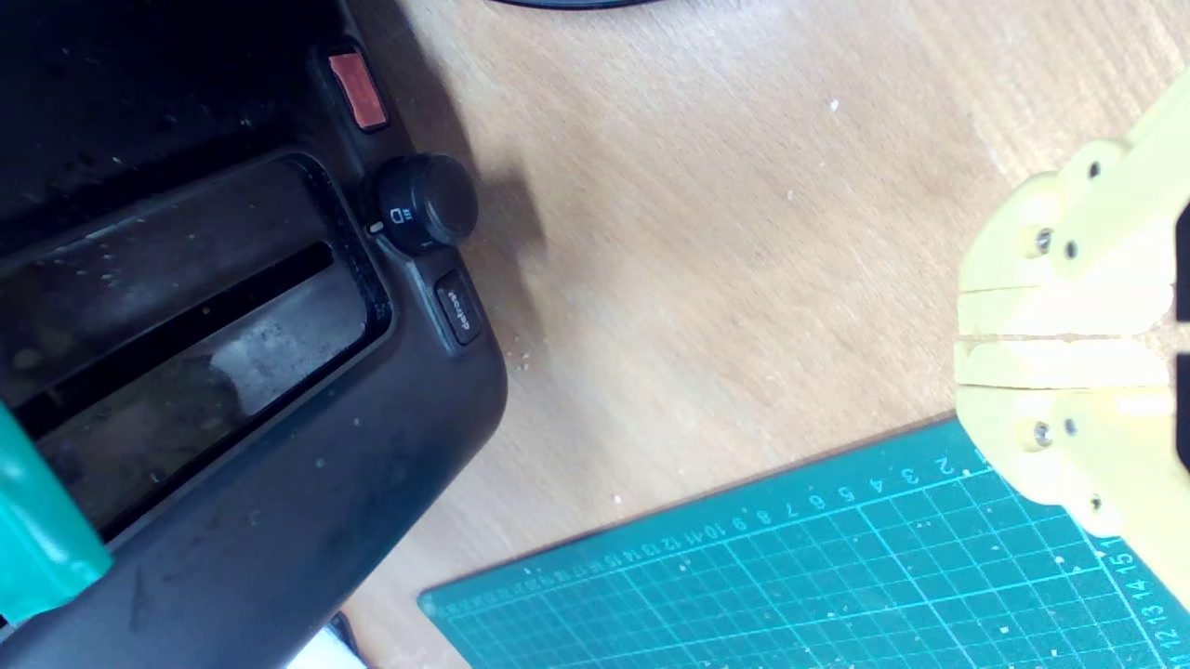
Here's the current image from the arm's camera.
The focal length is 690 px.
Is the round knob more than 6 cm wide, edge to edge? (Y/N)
N.
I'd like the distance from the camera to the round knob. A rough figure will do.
24 cm.
